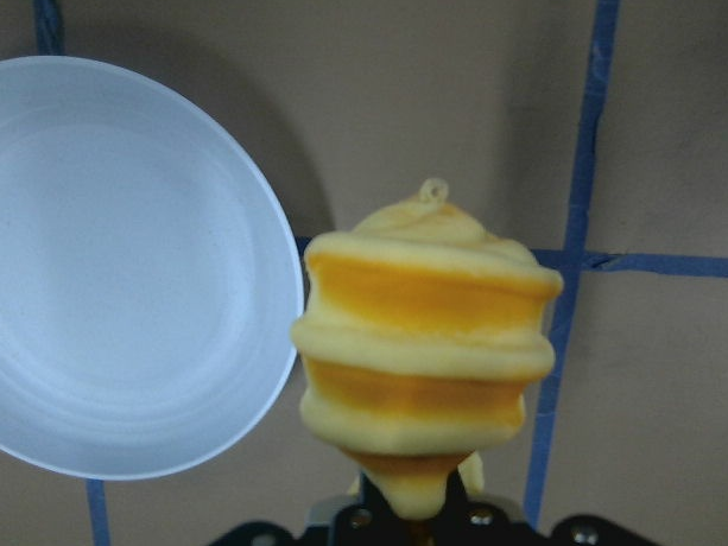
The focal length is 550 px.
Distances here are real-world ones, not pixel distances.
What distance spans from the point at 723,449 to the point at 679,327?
0.259ft

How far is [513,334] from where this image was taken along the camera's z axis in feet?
0.38

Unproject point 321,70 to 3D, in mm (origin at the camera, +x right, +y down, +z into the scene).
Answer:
(-19, -90, 244)

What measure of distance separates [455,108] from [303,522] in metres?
0.24

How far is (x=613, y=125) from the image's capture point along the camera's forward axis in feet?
0.81

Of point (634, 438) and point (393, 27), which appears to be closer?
point (393, 27)

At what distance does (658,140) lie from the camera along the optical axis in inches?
9.73

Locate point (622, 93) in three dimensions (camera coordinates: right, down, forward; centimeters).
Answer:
(11.5, -8.0, 24.2)

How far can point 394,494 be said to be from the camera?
11.7cm

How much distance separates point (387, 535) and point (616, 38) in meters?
0.22

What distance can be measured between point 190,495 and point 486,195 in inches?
9.17

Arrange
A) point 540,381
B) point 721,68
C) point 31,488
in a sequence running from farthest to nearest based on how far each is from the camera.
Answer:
point 31,488 > point 540,381 > point 721,68

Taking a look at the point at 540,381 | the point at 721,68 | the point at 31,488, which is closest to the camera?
the point at 721,68

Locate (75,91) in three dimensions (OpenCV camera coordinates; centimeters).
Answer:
(-12.5, -7.8, 23.7)

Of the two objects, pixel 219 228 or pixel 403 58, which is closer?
pixel 403 58

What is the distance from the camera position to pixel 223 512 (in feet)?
1.04

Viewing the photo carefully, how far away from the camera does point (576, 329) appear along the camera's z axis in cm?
27.5

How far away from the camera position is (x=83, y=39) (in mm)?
244

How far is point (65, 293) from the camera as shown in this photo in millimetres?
278

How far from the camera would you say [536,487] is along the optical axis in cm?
30.3

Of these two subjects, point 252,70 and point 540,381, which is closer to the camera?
point 252,70

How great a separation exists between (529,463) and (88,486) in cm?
24.8

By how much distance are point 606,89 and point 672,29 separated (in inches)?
1.41
